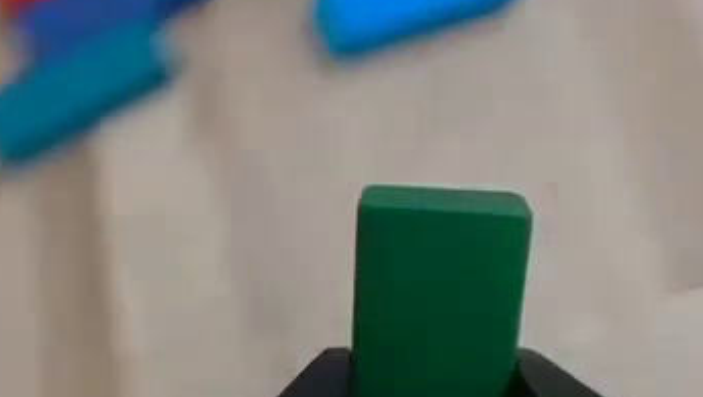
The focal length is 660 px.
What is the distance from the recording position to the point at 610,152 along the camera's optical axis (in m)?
0.243

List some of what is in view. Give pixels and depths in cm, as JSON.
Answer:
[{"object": "green bar", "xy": [442, 326], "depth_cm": 8.8}]

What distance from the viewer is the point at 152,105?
0.833ft

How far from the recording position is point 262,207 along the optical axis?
238 mm

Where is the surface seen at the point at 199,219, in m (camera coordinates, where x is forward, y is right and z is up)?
(0.237, -0.054, -0.008)

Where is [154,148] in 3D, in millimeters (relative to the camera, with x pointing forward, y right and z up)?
(247, -72, 18)

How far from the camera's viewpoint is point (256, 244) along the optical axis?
0.767ft

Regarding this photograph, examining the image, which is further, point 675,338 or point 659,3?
point 659,3

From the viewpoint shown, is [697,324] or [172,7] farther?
[172,7]

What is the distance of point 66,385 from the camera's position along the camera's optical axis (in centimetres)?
21.8

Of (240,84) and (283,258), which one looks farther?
(240,84)

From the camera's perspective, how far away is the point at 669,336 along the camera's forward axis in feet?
0.716

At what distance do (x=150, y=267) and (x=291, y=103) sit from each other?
7.9cm

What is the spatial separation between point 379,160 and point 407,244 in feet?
0.520

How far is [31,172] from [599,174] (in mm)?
206

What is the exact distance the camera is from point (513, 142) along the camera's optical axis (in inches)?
9.66

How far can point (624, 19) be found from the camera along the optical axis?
0.861ft
